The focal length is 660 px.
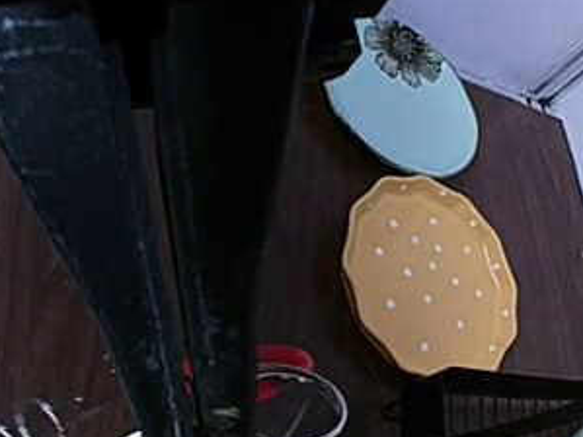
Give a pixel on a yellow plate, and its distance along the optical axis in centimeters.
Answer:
[429, 272], 58.0 centimeters

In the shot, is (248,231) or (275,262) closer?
(248,231)

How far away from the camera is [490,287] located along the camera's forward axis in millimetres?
608

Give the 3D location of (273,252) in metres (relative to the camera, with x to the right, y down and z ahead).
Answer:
(-0.014, 0.027, 0.519)

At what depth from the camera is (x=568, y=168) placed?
2.587 feet

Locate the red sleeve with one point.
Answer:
[281, 361]

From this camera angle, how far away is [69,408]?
39.2 cm

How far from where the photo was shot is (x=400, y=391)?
1.636 feet

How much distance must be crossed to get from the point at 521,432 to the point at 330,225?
0.805ft

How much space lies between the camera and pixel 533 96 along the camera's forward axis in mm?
876

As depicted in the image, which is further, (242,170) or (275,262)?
(275,262)

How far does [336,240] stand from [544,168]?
346mm

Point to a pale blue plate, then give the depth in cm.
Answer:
(404, 100), 67.0 cm

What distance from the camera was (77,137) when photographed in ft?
0.261

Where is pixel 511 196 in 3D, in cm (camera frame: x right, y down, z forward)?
(24.3, -2.1, 70.4)

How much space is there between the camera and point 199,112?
83 millimetres

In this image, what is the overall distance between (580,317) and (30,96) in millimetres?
708

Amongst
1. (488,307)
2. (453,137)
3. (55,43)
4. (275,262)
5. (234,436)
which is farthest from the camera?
(453,137)

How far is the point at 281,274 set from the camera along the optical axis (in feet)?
1.688

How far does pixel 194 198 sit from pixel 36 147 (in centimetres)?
2.1
